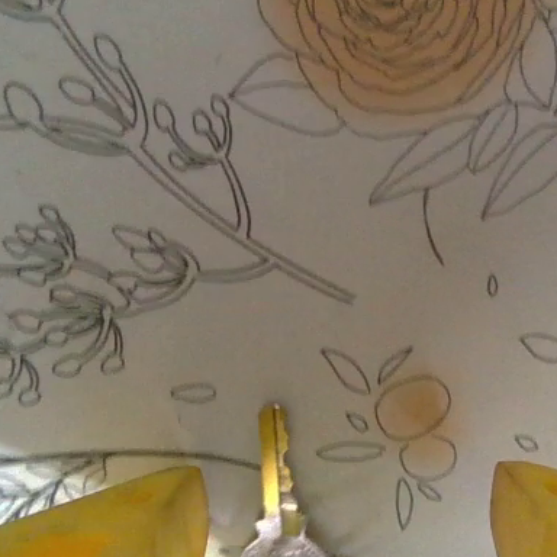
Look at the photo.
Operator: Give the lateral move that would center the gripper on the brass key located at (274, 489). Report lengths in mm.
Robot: 13 left
